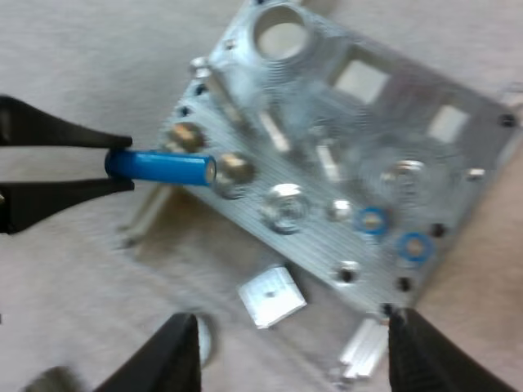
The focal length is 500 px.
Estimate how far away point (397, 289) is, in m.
0.351
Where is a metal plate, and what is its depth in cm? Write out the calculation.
Pixel: (358, 179)
Edges: (265, 242), (388, 49)
Apparent size = sqrt((388 - 265)^2 + (242 - 49)^2) = 229 px
Real size: about 18.0 cm
Depth = focal length * real size / apparent size = 500 * 18.0 / 229 = 39.3 cm
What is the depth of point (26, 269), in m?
0.493
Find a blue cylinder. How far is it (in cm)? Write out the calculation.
Pixel: (178, 169)
Edges: (104, 163), (214, 171)
Apparent size = sqrt((214 - 104)^2 + (171 - 163)^2) = 110 px
Real size: about 6.5 cm
Depth = focal length * real size / apparent size = 500 * 6.5 / 110 = 29.5 cm
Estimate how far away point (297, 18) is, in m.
0.424
